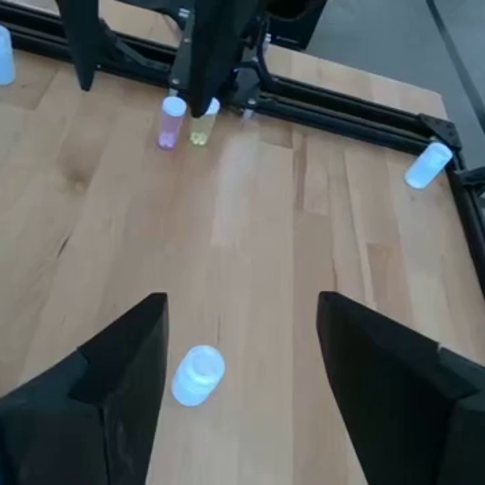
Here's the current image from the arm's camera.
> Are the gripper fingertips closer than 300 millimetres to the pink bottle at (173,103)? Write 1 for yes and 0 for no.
0
